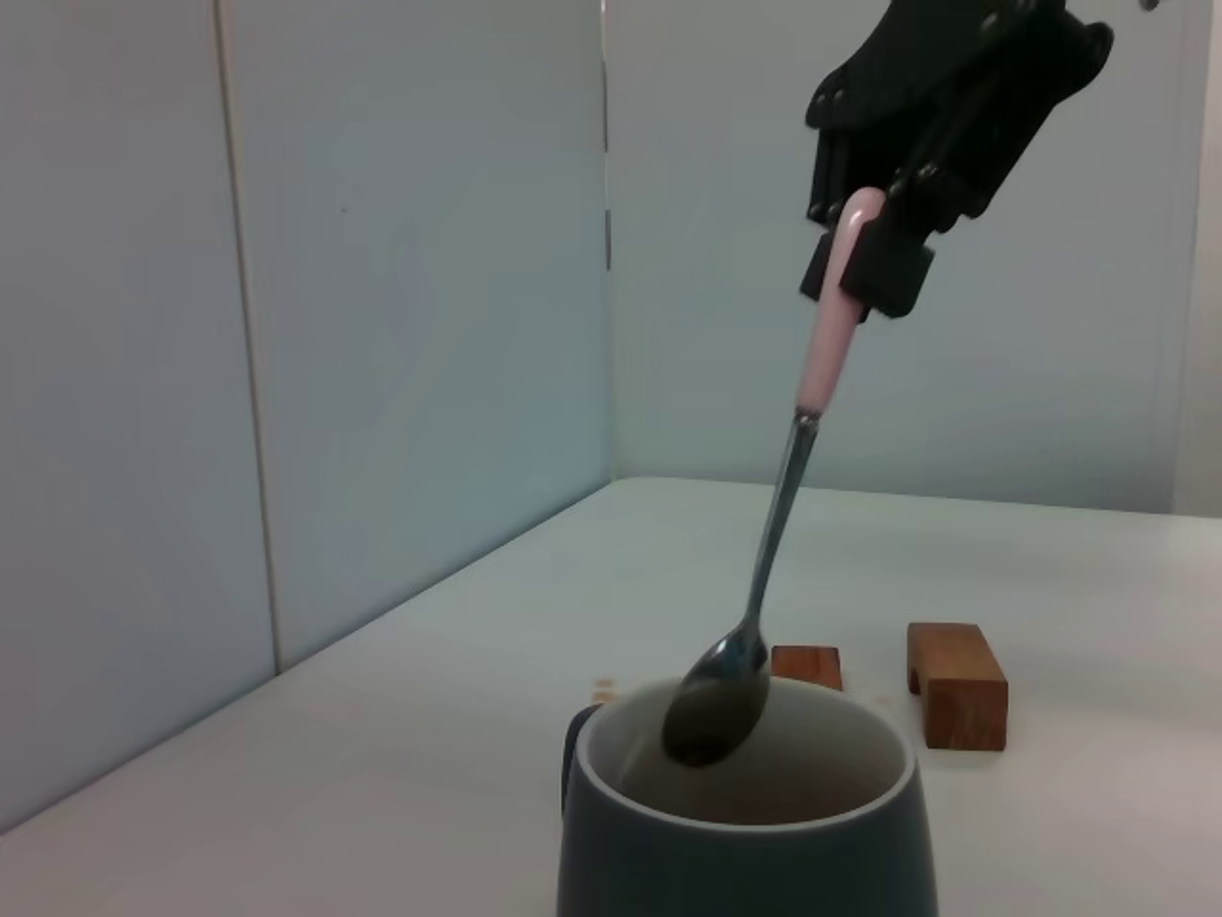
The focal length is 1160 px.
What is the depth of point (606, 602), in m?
0.640
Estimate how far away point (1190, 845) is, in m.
0.384
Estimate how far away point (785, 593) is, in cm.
63.9
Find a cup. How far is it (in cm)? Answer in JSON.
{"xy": [745, 831], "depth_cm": 23.7}
